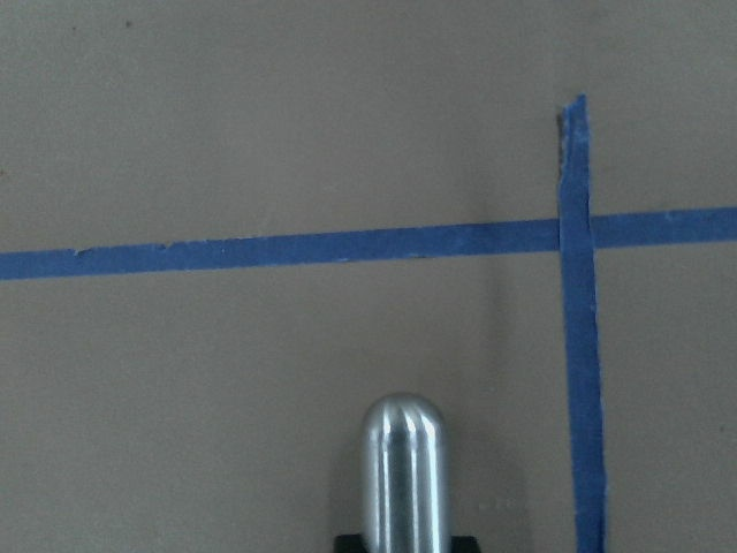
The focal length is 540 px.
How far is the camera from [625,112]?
0.16 metres

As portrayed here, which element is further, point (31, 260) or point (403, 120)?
point (31, 260)

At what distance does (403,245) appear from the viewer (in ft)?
0.57

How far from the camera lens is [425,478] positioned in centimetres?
14.8

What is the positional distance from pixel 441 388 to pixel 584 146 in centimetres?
8.8

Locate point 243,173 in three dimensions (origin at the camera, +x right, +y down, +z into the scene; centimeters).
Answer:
(-4.3, -3.6, 18.3)

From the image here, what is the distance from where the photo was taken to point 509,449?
0.556ft

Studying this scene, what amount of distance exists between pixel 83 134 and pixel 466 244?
0.465ft

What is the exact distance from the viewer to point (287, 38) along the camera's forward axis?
180 millimetres

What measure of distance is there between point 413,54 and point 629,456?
0.14 metres

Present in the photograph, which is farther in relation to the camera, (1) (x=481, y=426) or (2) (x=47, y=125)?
(2) (x=47, y=125)

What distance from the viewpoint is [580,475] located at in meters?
0.17

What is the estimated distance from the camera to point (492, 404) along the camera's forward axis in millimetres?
170

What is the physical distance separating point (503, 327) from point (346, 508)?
79mm

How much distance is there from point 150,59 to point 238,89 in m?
0.04

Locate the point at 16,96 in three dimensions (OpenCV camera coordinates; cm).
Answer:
(-13.0, -6.8, 19.7)

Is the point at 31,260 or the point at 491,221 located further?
the point at 31,260

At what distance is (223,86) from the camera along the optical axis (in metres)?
0.18

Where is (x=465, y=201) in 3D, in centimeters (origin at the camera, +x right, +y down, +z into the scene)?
(3.1, -2.5, 17.1)

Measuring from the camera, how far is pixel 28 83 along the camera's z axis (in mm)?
196

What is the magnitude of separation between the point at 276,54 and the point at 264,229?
59 millimetres
